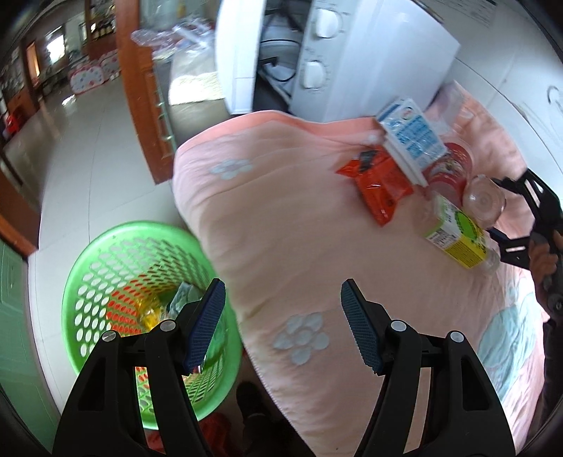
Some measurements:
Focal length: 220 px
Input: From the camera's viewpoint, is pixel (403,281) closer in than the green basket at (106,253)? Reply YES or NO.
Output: YES
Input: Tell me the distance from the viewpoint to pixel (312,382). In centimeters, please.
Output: 12.9 centimeters
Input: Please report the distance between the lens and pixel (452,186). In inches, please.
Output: 8.1 inches
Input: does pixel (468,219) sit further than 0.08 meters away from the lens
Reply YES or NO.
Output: YES
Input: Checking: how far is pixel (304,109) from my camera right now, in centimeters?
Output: 24.8 centimeters
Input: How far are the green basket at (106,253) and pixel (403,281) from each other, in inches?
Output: 14.2 inches
